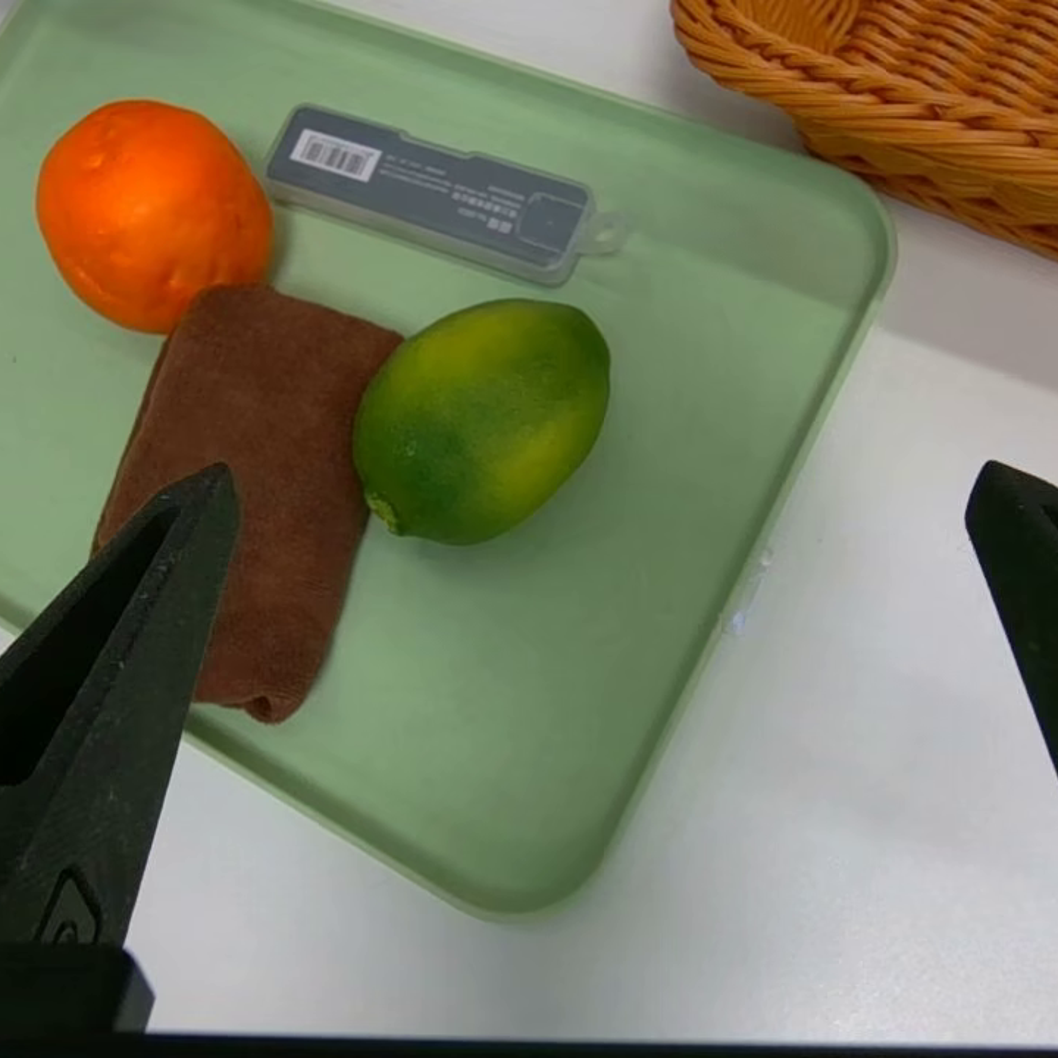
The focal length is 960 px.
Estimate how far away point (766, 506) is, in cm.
30.9
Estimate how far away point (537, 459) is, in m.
0.276
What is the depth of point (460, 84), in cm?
37.2
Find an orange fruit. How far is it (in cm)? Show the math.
Location: (147, 200)
Edge pixels: (56, 263), (243, 158)
Apparent size = sqrt((243 - 56)^2 + (263 - 158)^2) = 214 px
Real size: about 7.0 cm
Distance from the camera = focal length * real size / apparent size = 960 * 7.0 / 214 = 31.4 cm
